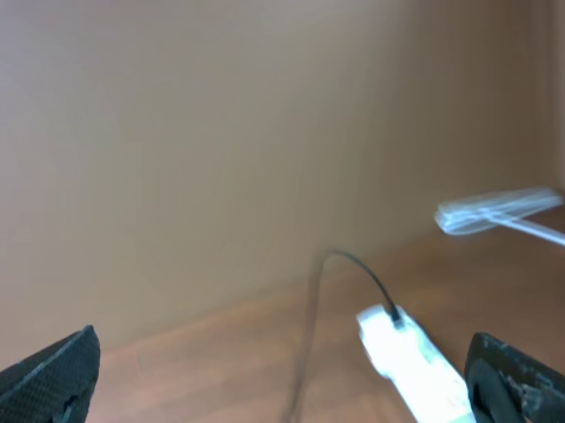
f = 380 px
Operator: Tell me the distance from the camera to the spot at pixel [143, 315].
Robot: 71.4 cm.
Operator: need distance the spot at pixel [526, 193] to the spot at pixel [444, 335]
Robot: 38.0 cm.
Operator: Please tell me whether the spot at pixel [538, 255] or the spot at pixel [418, 256] is farther from the camera.
Robot: The spot at pixel [418, 256].
Operator: How far does the camera sit from the spot at pixel [526, 193]?
Robot: 70.9 cm.
